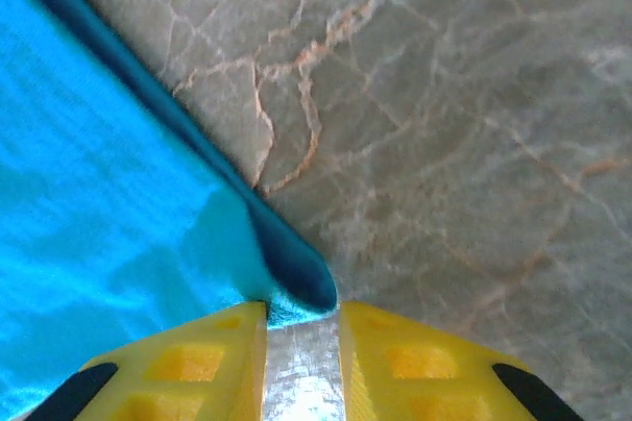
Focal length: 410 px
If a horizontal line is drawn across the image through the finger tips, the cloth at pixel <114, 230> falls above it.
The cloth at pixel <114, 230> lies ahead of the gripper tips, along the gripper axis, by 1.3 cm.
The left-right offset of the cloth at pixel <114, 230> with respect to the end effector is 4.6 cm left.
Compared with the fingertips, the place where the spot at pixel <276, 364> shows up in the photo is lower.
